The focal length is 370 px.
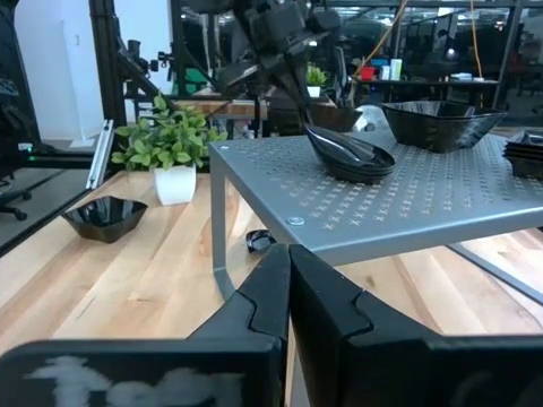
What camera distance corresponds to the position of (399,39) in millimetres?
4004

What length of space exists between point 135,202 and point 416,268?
38.2 centimetres

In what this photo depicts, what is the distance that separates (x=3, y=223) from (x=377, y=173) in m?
3.152

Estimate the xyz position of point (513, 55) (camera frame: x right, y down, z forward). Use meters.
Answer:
(2.804, -1.714, 4.312)

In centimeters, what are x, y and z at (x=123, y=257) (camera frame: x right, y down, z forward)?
(-18.3, 6.7, 45.0)

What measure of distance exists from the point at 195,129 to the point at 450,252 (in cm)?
39.7

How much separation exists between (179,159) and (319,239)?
409 millimetres

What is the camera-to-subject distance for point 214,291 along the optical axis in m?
0.392

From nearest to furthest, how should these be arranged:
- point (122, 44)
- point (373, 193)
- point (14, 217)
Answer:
1. point (373, 193)
2. point (122, 44)
3. point (14, 217)

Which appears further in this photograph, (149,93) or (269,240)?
(149,93)

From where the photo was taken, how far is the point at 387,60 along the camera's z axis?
3.896 metres

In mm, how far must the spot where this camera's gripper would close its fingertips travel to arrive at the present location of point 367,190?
152

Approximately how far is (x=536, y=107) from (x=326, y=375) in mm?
5743

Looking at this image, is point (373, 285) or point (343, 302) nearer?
point (343, 302)

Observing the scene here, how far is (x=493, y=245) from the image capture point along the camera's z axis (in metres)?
0.508

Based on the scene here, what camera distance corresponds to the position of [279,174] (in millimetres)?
274

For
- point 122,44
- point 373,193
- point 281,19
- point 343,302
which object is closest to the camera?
point 343,302

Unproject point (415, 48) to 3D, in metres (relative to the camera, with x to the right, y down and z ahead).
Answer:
(1.578, -1.703, 4.051)

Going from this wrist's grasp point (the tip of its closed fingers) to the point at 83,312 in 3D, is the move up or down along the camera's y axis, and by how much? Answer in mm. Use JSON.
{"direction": "down", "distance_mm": 88}

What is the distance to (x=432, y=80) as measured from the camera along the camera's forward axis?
12.949ft

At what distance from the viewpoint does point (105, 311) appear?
355 millimetres

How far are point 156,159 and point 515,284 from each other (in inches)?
19.49

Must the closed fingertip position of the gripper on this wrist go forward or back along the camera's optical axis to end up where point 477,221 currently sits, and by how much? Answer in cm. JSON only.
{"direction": "forward", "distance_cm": 9.8}

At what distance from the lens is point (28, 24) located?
146.77 inches

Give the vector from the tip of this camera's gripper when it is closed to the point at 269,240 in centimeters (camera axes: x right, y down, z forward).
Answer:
(-1.0, 2.9, 37.0)

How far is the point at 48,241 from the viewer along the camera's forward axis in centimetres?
47.8

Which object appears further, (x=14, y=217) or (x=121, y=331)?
(x=14, y=217)
